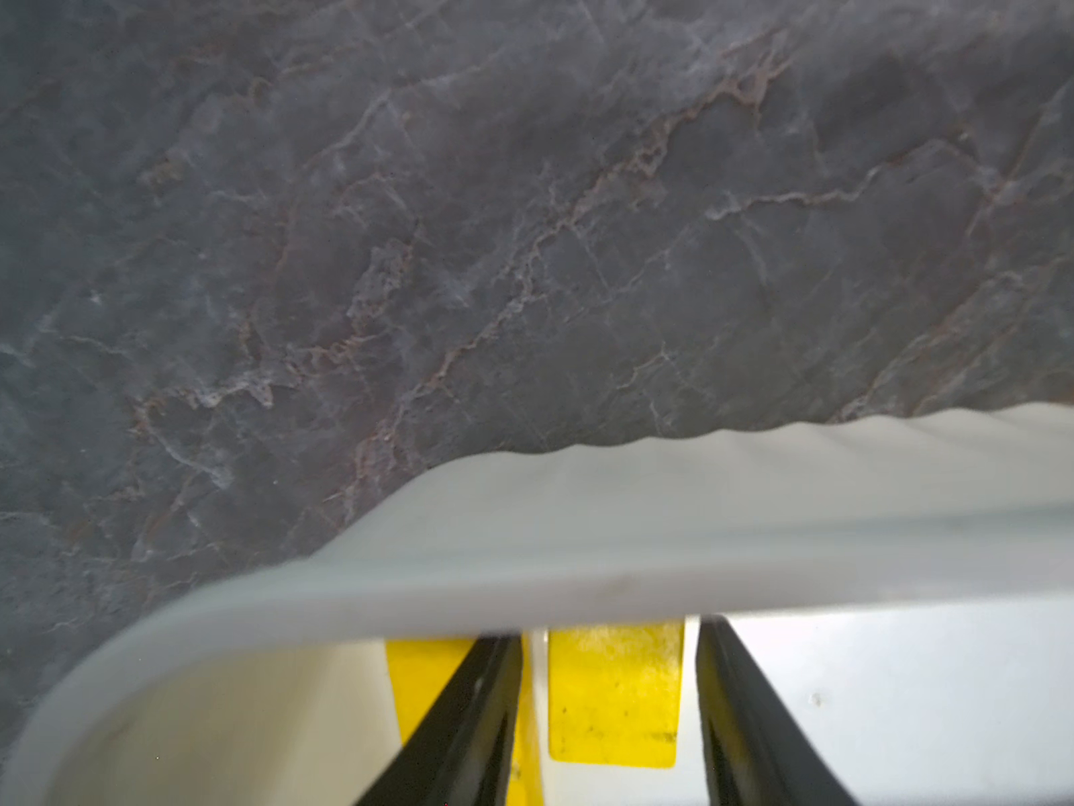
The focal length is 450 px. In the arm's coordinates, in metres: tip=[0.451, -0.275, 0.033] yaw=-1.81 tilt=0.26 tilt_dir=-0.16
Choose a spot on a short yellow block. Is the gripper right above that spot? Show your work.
Short yellow block: pixel (613, 697)
Spot straight below the gripper: (604, 590)
Gap right in the image ≈ 0.002 m
Gap up in the image ≈ -0.020 m
Image right, in the arm's axes = (cos(yaw), sin(yaw)) = (cos(-1.81), sin(-1.81)) = (-0.237, -0.972)
Image up, in the arm's axes = (-sin(yaw), cos(yaw)) = (0.972, -0.237)
Move = gap right × image right + gap up × image up = 0.002 × (-0.237, -0.972) + (-0.020) × (0.972, -0.237) = (-0.020, 0.003) m
New position = tip + move = (0.451, -0.275) + (-0.020, 0.003) = (0.431, -0.272) m
Distance to move = √((-0.020)² + 0.003²) = 0.02022 m
Lined up (within 0.02 m)? 0.02022 ≥ 0.02, so no
